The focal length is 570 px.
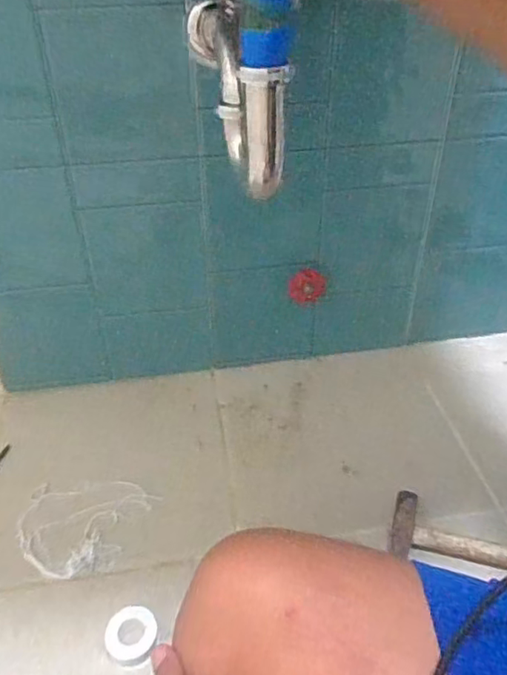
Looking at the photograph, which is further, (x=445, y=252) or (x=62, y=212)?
(x=445, y=252)

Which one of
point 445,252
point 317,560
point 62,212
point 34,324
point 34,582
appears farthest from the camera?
point 445,252

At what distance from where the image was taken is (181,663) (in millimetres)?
425

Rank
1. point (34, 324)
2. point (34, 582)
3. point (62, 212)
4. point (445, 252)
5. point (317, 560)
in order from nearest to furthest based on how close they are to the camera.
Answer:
1. point (317, 560)
2. point (34, 582)
3. point (62, 212)
4. point (34, 324)
5. point (445, 252)

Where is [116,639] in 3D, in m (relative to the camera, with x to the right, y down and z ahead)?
(-0.129, 0.281, 0.562)

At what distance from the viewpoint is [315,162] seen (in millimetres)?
717

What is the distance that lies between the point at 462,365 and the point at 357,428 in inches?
8.86

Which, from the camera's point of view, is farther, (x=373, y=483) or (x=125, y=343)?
(x=125, y=343)

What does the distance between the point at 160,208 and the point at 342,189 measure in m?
0.24

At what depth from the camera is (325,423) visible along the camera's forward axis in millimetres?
794

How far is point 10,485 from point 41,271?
26.7cm

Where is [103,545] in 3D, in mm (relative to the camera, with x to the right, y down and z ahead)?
(-167, 229, 658)

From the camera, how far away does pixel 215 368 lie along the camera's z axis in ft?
2.91

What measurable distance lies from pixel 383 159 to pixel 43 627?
2.154ft

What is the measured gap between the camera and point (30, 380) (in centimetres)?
82.6

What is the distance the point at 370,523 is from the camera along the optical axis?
67.0cm

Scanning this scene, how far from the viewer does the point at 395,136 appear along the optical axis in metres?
0.71

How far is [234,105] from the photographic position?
499 millimetres

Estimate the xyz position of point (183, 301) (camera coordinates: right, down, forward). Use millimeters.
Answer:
(-99, -54, 807)

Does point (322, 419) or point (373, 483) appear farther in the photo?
point (322, 419)

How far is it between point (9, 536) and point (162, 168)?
18.14 inches

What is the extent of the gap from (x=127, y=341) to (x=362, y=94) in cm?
45.6

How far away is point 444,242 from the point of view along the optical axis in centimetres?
84.2
